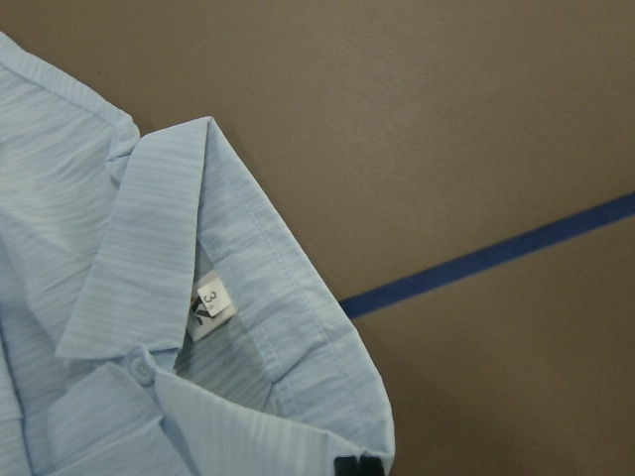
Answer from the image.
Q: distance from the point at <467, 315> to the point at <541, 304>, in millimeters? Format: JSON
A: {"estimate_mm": 32}
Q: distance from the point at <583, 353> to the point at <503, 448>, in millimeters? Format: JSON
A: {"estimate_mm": 52}
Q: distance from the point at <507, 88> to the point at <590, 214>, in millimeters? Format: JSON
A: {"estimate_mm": 76}
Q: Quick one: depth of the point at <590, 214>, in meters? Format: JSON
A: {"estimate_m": 0.21}
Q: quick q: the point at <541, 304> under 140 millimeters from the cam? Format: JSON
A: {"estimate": false}
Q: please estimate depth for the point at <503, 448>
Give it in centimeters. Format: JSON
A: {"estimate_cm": 18}
